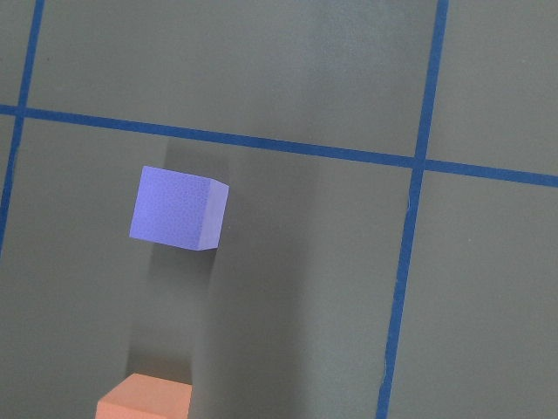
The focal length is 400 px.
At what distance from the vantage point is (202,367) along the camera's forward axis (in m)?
0.385

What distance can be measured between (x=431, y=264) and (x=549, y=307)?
0.108 metres

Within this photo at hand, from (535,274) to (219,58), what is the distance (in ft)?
1.167

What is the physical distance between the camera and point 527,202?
0.360m

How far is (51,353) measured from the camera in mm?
402

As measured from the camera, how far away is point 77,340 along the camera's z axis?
0.399 meters

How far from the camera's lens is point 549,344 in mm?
354

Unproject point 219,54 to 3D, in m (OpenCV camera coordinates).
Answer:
(-0.059, -0.150, 0.395)

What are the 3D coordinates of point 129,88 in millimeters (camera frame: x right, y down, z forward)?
(-150, -120, 403)

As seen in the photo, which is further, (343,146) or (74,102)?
(74,102)

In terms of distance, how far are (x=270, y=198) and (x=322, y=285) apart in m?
0.095

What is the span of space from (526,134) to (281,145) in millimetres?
222

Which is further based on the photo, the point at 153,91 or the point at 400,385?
the point at 153,91

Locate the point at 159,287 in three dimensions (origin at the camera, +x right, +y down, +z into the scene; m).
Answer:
(-0.117, 0.078, 0.393)

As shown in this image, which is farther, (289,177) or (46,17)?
(46,17)

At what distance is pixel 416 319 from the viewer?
0.367m

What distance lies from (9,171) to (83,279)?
13.8cm

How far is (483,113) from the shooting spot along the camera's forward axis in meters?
0.367

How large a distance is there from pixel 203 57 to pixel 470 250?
0.312 metres

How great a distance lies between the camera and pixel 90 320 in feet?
1.309

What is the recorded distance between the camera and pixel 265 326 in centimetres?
38.1
